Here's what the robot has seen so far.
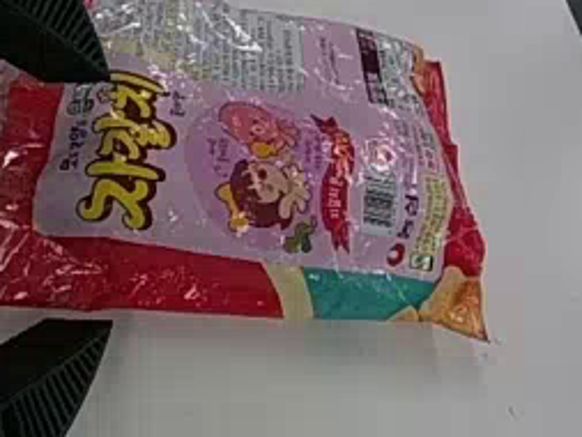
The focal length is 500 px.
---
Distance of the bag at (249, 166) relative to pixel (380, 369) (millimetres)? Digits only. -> 120
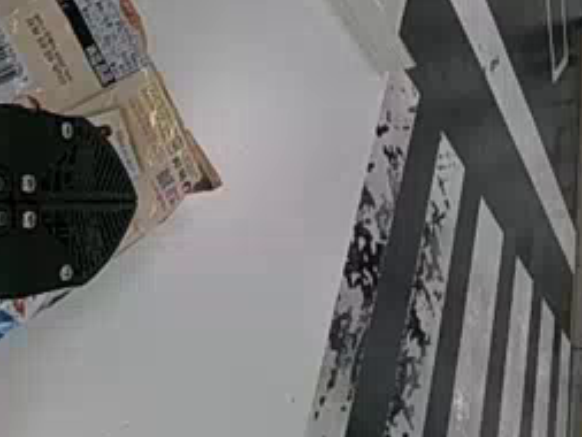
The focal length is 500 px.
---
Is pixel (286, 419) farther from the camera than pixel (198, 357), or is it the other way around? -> pixel (286, 419)
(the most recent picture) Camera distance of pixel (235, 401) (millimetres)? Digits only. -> 423
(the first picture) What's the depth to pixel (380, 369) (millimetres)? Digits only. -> 246
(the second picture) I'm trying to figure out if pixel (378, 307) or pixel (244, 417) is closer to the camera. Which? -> pixel (244, 417)
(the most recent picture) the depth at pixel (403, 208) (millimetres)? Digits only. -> 2382
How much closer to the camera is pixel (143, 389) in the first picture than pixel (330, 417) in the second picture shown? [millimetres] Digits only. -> 1664
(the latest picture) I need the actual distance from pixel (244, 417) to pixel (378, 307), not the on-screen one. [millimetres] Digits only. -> 1798
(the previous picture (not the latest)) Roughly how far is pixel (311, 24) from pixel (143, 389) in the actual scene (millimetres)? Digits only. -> 193
